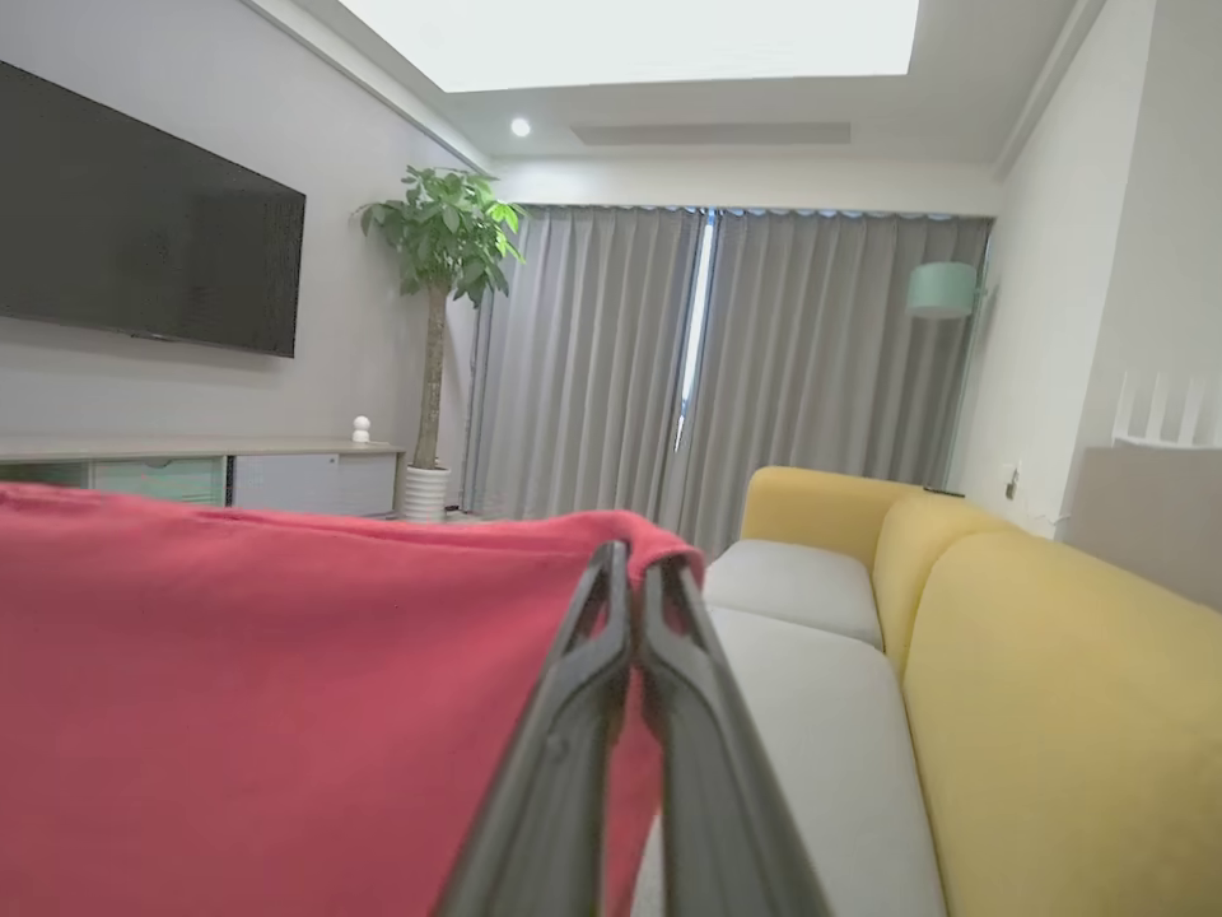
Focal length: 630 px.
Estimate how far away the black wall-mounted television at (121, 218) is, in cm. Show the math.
Physical span ≈ 70.8 cm
Opposite edges: (104, 332), (137, 120)
Span in the image = √((137 - 104)² + (332 - 120)²) = 215 px
Distance = focal length · physical span / span in the image = 630 · 70.8 / 215 = 207.5 cm
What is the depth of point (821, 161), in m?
3.329
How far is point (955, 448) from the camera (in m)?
3.227
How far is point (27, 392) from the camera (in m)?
1.875
